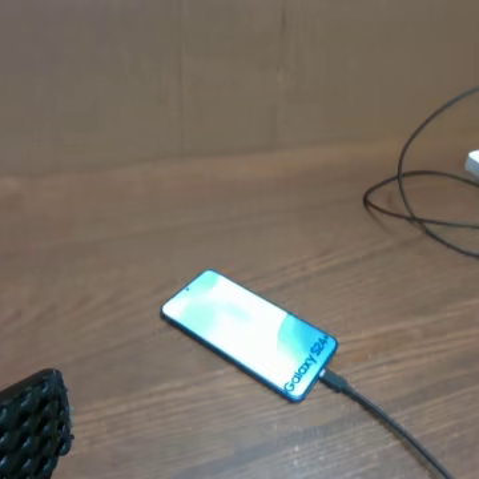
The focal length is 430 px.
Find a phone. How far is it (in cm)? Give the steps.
Location: (248, 330)
Opposite edges: (185, 286), (319, 373)
Size in the image = sqrt((319 - 185)^2 + (373 - 286)^2) = 160 px
Physical size: about 15.5 cm
Depth = focal length * physical size / size in the image = 430 * 15.5 / 160 = 41.7 cm
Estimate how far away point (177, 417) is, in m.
0.335
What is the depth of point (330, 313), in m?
0.433
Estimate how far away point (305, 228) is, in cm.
53.7
